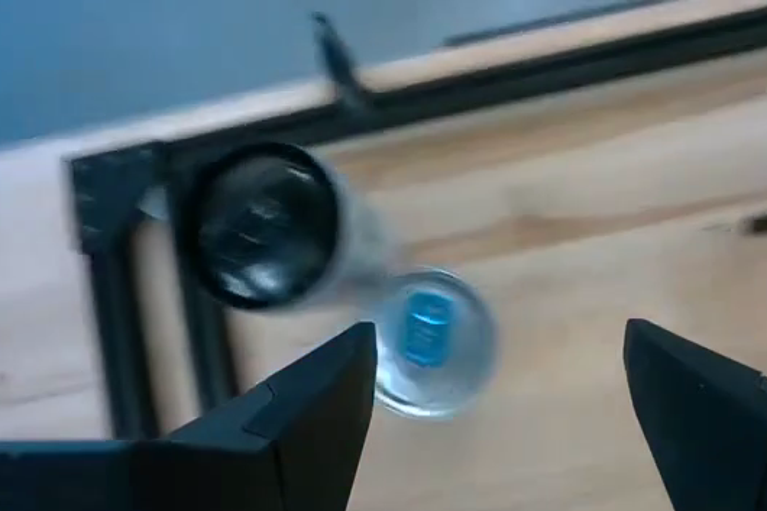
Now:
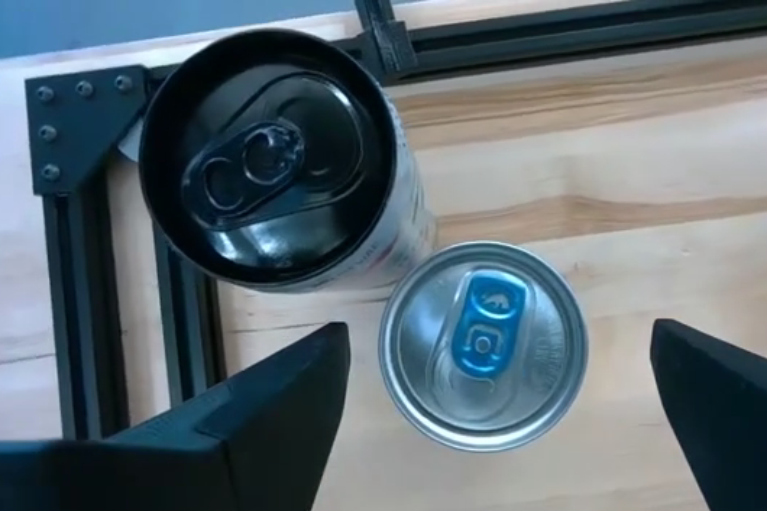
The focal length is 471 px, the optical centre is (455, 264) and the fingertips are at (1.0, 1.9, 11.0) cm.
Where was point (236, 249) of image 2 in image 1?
[242, 286]
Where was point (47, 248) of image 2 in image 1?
[89, 296]
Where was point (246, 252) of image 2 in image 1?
[249, 288]
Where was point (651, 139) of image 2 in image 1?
[587, 163]
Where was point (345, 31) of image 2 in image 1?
[323, 99]
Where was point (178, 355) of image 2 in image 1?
[200, 376]
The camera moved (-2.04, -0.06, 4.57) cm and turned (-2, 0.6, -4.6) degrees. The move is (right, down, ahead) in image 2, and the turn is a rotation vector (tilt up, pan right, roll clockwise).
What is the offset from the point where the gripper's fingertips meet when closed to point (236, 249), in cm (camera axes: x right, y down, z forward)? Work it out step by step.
Same point in image 1: (242, 286)
Lens distortion: small
With the camera's turn undone = (242, 286) rotated by (2, -0.6, 4.6) degrees = (236, 252)
Shift in y = 252 − 249 = 3 px, too small to triangulate
Depth ≈ 9.9 cm
Right of the camera = (x − centre x) × depth ÷ focal length = (236 − 455) × 9.9 ÷ 471 = -4.6 cm
Down from the camera = (y − centre y) × depth ÷ focal length = (249 − 264) × 9.9 ÷ 471 = -0.3 cm
From the fingertips = (right, down, depth) − fingertips = (-4.6, -0.3, 9.9) − (1.0, 1.9, 11.0) = (-5.6, -2.2, -1.1) cm
Between the fingers? no
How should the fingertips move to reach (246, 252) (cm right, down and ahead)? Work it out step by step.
Same point in image 1: (249, 288)
Lens distortion: small
With the camera's turn undone = (249, 288) rotated by (2, -0.6, 4.6) degrees = (243, 255)
Shift in x = 243 − 246 = -3 px, too small to triangulate
Depth ≈ 9.9 cm
Right of the camera = (x − centre x) × depth ÷ focal length = (246 − 455) × 9.9 ÷ 471 = -4.4 cm
Down from the camera = (y − centre y) × depth ÷ focal length = (252 − 264) × 9.9 ÷ 471 = -0.3 cm
From the fingertips = (right, down, depth) − fingertips = (-4.4, -0.3, 9.9) − (1.0, 1.9, 11.0) = (-5.4, -2.2, -1.1) cm
Between the fingers? no
